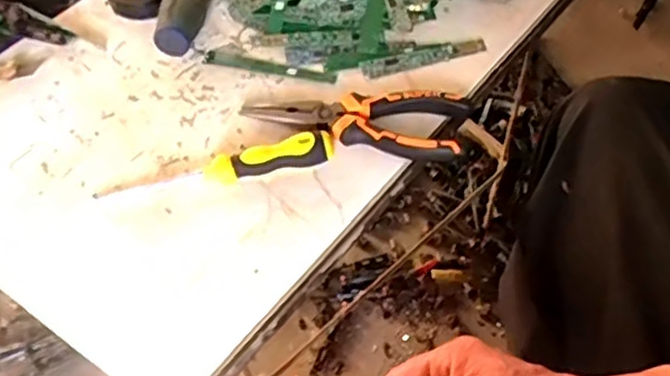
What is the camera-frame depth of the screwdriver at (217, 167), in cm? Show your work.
Edge pixels: (95, 193), (333, 145)
Physical span across the view ≈ 16.3 cm
Span in pixels = √((333 - 95)² + (193 - 145)²) = 243 px
Focal length ≈ 680 px
Distance from the camera = focal length × physical span / span in pixels = 680 × 16.3 / 243 = 45.6 cm
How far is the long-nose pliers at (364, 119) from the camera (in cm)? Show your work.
Edge pixels: (246, 105), (463, 122)
Physical span across the view ≈ 15.6 cm
Span in pixels = √((463 - 246)² + (122 - 105)²) = 218 px
Distance from the camera = focal length × physical span / span in pixels = 680 × 15.6 / 218 = 48.7 cm
